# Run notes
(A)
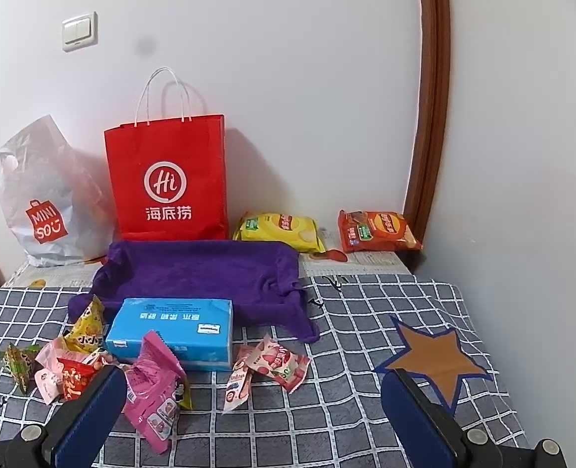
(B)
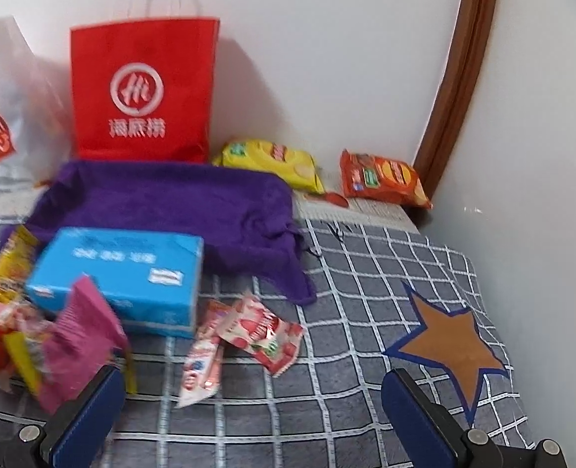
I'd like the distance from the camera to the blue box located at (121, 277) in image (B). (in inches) approx. 8.8 inches
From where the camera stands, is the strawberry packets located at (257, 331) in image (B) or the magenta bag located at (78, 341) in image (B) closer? the magenta bag
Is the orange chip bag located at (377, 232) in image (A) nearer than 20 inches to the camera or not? no
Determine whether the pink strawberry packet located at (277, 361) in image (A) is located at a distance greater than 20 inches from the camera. no
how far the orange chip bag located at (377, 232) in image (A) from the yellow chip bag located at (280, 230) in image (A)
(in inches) approx. 9.0 inches
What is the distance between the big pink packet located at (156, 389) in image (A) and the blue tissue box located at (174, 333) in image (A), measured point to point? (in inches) approx. 3.3 inches
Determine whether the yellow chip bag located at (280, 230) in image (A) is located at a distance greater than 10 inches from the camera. yes
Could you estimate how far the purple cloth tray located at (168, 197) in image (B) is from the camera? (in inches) approx. 16.9 inches
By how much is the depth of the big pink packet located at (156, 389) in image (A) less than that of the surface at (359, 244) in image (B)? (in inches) 7.0 inches
